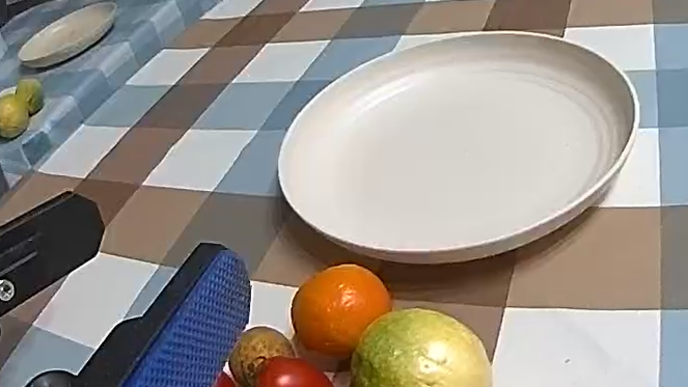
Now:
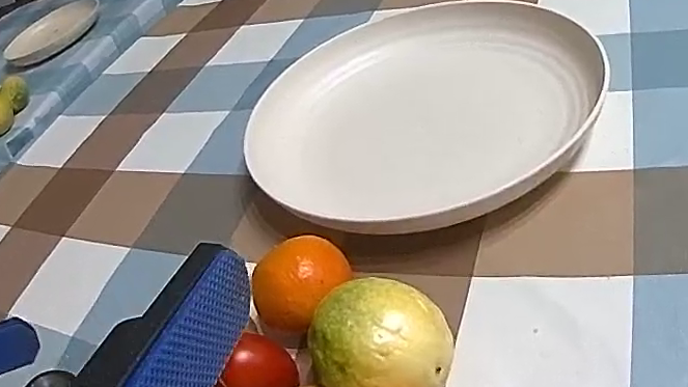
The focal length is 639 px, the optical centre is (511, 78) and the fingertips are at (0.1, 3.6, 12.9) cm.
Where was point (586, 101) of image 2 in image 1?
[616, 138]
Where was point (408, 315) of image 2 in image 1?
[453, 346]
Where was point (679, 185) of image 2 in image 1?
out of view
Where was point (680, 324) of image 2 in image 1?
out of view
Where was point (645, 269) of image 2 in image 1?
[673, 303]
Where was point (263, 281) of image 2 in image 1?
[305, 307]
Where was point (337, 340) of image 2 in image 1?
[384, 369]
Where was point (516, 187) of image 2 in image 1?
[551, 222]
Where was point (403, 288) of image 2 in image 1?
[446, 320]
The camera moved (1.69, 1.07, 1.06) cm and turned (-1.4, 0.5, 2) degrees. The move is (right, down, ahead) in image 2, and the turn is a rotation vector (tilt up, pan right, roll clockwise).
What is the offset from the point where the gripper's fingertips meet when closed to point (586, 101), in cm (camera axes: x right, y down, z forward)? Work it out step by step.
Match in image 1: (616, 138)
Lens distortion: small
With the camera's turn undone = (616, 138) rotated by (1.4, -0.5, -2) degrees = (612, 119)
Shift in x = 612 - 586 = 26 px
Pixels from centre = 612 - 511 = 101 px
Depth = (focal length · move right - pixels from centre · move ahead) / shift = (639 · 1.69 - 101 · 1.06) / 26 = (1079.91 - 107.06) / 26 = 972.85 / 26 = 37.4 cm
Right of the camera = (x - centre x) · depth / focal length = (586 - 511) · 37.4 / 639 = 4.4 cm
Down from the camera = (y - centre y) · depth / focal length = (101 - 78) · 37.4 / 639 = 1.3 cm
From the fingertips = (right, down, depth) - fingertips = (4.4, 1.3, 37.4) - (0.1, 3.6, 12.9) = (4.3, -2.3, 24.5) cm
Would the fingertips close on that exact spot? no
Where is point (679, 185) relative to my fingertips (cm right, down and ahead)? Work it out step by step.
Match in image 1: out of view, so can't triangulate
Estimated depth ≈ 31.2 cm
Right of the camera ≈ 8.5 cm
Down from the camera ≈ 5.4 cm
From the fingertips = (right, down, depth) - fingertips = (8.5, 5.4, 31.2) - (0.1, 3.6, 12.9) = (8.4, 1.8, 18.3) cm
Would the fingertips close on that exact spot? no
